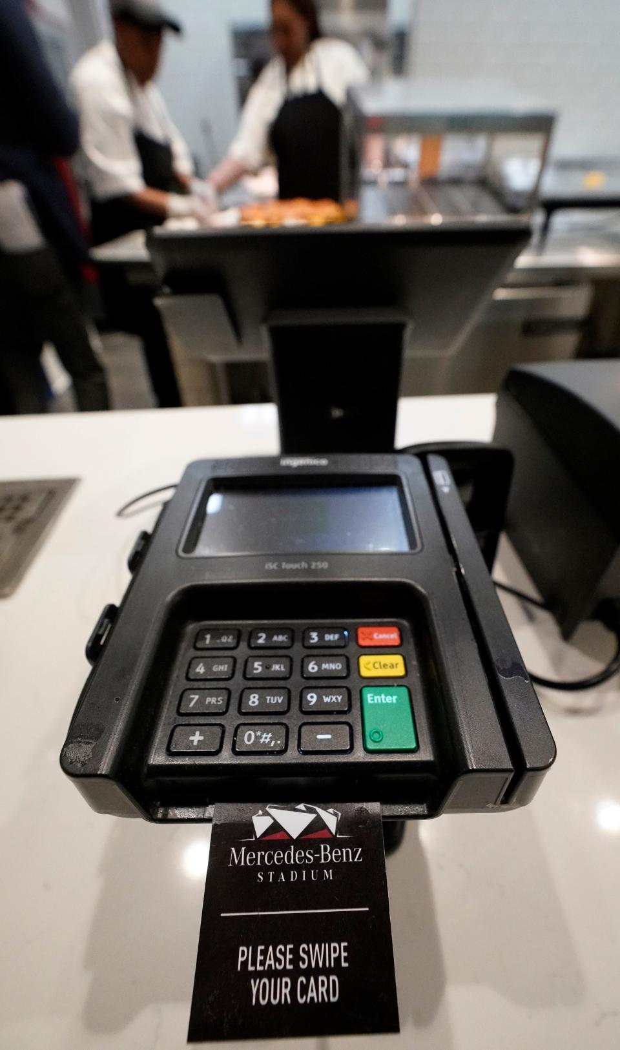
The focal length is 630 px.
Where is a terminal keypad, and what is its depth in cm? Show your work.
Position in the image: (291, 695)
Endpoints: (165, 704), (420, 684)
Size in pixels = √((420 − 165)² + (704 − 684)²) = 256 px
Real size ≈ 10.0 cm
Distance = focal length × real size ÷ size in pixels = 630 × 10.0 ÷ 256 = 24.6 cm
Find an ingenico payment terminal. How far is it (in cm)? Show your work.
Position in the image: (309, 652)
Endpoints: (95, 665), (511, 640)
Size in pixels = √((511 − 95)² + (665 − 640)²) = 417 px
Real size ≈ 16.9 cm
Distance = focal length × real size ÷ size in pixels = 630 × 16.9 ÷ 417 = 25.5 cm
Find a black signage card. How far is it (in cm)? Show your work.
Position in the image: (296, 925)
Endpoints: (283, 1036), (308, 805)
Size in pixels = √((308 − 283)² + (1036 − 805)²) = 232 px
Real size ≈ 7.8 cm
Distance = focal length × real size ÷ size in pixels = 630 × 7.8 ÷ 232 = 21.2 cm
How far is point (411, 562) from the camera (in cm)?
28.0
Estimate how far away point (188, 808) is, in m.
0.233
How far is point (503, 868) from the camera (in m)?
0.268
